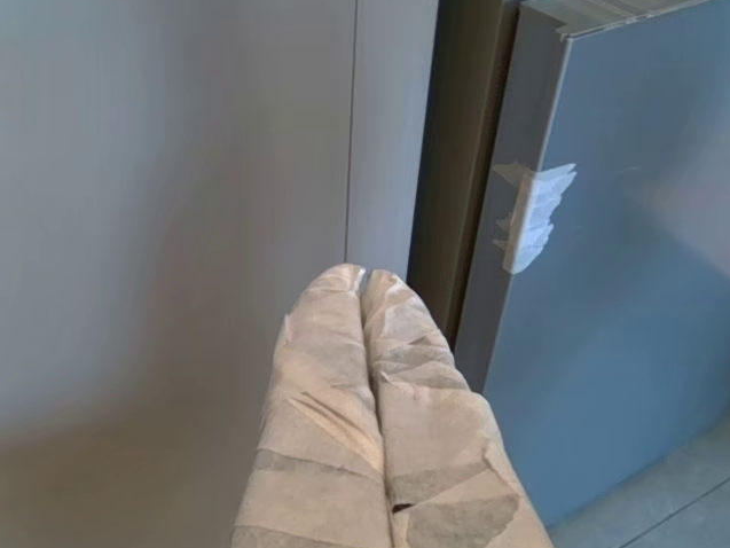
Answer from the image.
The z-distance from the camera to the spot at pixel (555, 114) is 51.4 cm.
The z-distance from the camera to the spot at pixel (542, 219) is 58.1 cm.
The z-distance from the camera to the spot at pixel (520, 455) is 83.3 cm.
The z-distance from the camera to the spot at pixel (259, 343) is 59.4 cm.
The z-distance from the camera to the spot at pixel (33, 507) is 54.7 cm.
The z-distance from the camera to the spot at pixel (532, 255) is 60.1 cm.
